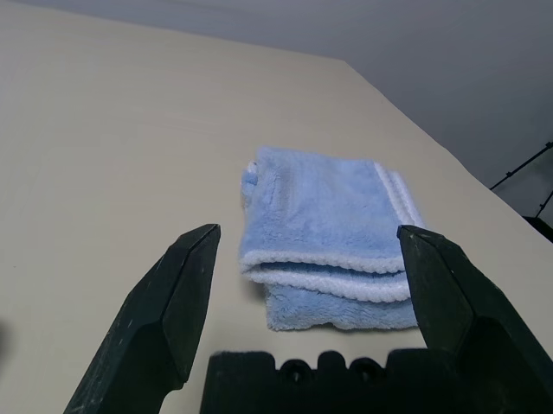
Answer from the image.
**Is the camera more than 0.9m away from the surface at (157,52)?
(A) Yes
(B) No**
B

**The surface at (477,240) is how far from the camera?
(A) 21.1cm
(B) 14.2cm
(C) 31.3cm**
C

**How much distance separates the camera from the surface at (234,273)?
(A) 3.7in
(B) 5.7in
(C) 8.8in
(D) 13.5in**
C

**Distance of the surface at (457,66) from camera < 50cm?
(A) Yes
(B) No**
B

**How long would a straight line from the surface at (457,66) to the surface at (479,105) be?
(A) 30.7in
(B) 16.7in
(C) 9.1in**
C

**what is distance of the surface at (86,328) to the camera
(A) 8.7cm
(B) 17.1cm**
B

